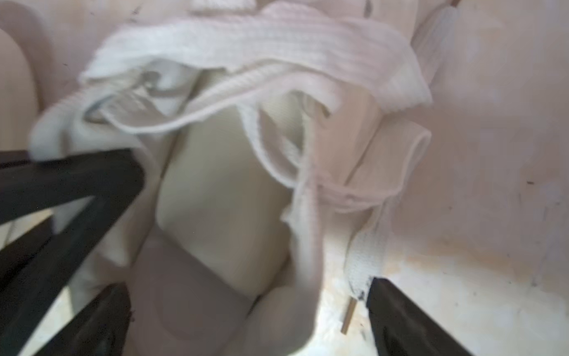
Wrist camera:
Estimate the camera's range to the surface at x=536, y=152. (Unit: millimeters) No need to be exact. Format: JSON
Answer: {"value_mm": 161}
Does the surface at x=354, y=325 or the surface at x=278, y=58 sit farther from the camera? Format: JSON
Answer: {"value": "surface at x=354, y=325"}
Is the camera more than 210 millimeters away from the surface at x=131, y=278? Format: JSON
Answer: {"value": false}
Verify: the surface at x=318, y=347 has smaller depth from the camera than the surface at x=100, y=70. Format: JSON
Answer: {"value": false}
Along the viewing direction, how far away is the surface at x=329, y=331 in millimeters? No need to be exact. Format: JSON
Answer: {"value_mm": 173}
